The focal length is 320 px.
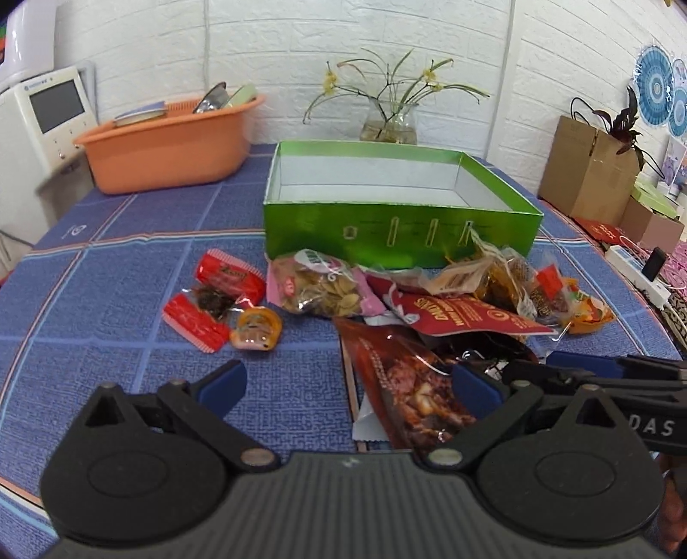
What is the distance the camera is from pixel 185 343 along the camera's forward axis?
8.56 inches

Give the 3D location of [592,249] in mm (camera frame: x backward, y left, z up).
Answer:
(-402, -379, 59)

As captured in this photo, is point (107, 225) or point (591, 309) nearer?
point (591, 309)

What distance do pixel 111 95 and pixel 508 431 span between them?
0.866 meters

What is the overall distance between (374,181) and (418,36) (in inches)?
15.69

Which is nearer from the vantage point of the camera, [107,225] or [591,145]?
[107,225]

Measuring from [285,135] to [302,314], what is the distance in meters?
0.537

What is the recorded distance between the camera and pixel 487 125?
0.670 m

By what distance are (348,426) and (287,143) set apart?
37.2 centimetres

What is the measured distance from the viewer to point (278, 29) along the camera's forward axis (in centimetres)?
48.1

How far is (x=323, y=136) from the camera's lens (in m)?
0.655

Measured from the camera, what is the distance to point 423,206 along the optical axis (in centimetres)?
26.7

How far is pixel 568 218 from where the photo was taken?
68.1 centimetres

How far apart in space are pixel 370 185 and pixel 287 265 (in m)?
0.276

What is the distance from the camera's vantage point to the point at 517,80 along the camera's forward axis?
588 mm

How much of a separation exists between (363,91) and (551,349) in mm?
612

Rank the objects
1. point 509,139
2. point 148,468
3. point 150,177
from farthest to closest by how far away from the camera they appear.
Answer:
point 509,139 → point 150,177 → point 148,468

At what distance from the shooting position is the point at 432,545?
37 mm

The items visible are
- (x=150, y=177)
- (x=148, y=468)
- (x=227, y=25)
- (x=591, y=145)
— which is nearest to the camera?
(x=148, y=468)

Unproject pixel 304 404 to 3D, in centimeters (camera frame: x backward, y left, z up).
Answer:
(-19.2, 3.2, -7.5)

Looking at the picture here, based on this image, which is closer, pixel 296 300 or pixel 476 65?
pixel 296 300

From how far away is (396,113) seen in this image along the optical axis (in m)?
0.530

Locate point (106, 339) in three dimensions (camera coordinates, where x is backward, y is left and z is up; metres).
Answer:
(-0.206, 0.208, -0.045)
